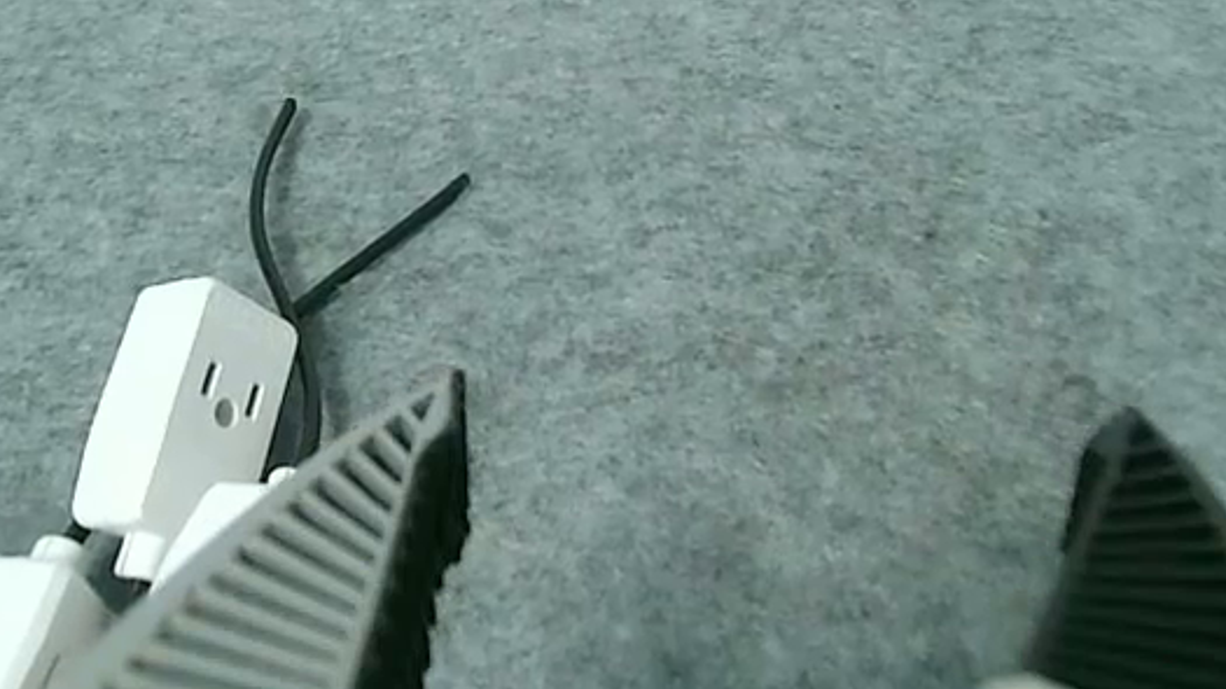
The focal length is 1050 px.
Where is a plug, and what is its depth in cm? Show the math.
Position in the image: (192, 395)
Endpoints: (133, 577), (230, 287)
Size in the image = √((230 - 133)² + (577 - 287)²) = 306 px
True size ≈ 5.7 cm
Distance = focal length × true size / size in the image = 1050 × 5.7 / 306 = 19.6 cm
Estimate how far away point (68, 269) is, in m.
0.27
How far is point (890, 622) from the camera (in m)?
0.20
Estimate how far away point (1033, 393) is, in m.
0.23
